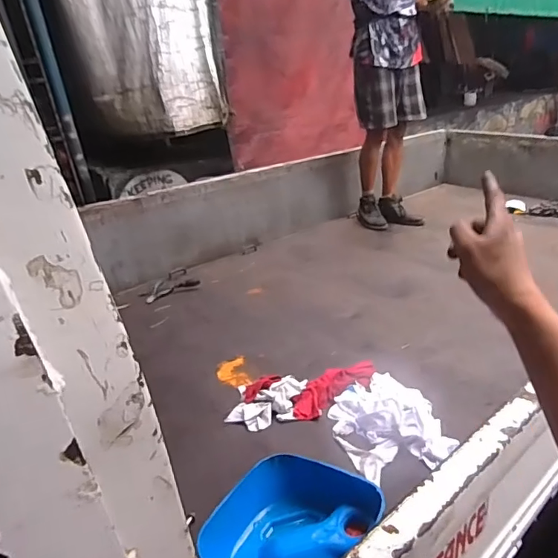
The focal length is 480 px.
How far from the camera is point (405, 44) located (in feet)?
7.561

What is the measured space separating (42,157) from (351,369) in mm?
1222

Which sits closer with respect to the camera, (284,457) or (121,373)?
(121,373)

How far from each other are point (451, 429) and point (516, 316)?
38.39 inches

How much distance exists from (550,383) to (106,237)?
1.999m

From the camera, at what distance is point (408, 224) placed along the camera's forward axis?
258.8 centimetres

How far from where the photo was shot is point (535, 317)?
1.296 feet

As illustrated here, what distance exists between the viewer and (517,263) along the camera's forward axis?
43.9cm

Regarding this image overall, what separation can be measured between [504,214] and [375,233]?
81.95 inches

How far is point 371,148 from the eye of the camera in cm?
252.4

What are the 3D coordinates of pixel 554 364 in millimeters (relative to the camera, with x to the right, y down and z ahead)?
(233, 72, 374)

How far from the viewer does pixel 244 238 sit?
244.2 centimetres

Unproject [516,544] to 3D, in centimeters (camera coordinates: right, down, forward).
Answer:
(45.8, 51.2, 82.9)

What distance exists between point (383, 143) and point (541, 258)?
39.57 inches

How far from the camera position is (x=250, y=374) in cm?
146.7

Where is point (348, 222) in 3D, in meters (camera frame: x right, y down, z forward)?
(0.397, -0.307, 2.697)

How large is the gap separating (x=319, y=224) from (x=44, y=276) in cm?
250.4

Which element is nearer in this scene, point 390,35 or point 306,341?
point 306,341

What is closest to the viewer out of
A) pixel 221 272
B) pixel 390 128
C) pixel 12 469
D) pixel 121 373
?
pixel 12 469

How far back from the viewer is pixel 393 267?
217.1cm

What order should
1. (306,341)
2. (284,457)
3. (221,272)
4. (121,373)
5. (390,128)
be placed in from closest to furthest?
(121,373), (284,457), (306,341), (221,272), (390,128)

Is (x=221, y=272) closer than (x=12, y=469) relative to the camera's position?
No

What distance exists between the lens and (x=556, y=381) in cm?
37.2
